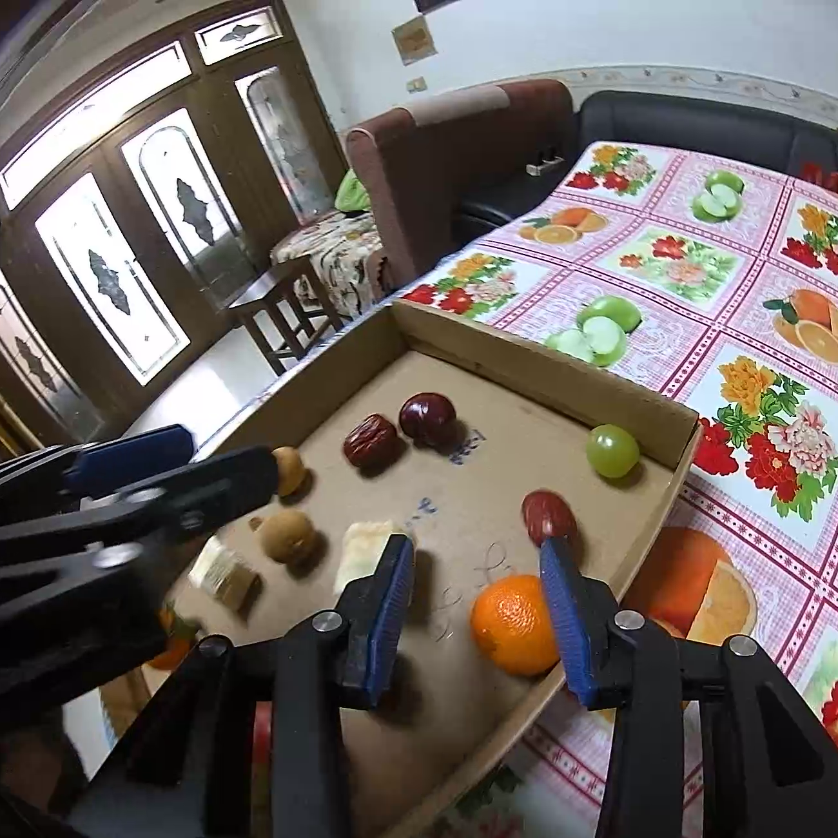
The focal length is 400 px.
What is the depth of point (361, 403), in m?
0.24
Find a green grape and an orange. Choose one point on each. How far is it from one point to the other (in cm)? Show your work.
Green grape: at (612, 449), depth ≈ 16.5 cm
Orange: at (512, 625), depth ≈ 11.9 cm
Difference in the image plane ≈ 7.4 cm
Depth difference = 16.5 − 11.9 = 4.6 cm
Straight-line distance = √(difference in the image plane² + depth difference²) = √(7.4² + 4.6²) = 8.7 cm
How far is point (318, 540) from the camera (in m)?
0.19
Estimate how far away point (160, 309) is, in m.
2.02
